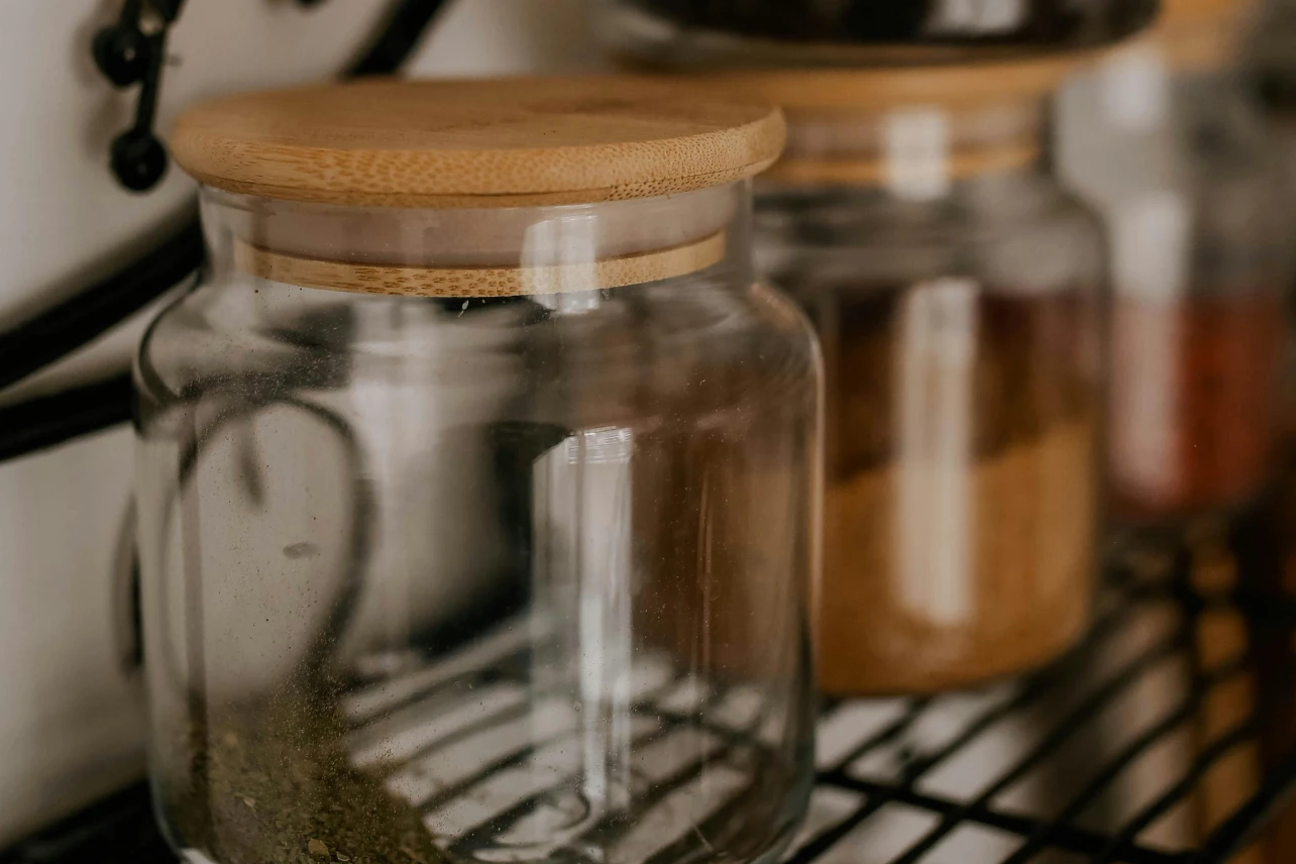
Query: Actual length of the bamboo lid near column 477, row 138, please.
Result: Around 8.0 cm
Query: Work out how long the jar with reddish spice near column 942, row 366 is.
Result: Around 9.9 cm
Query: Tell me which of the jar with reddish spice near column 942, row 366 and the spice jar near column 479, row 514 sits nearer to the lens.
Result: The spice jar
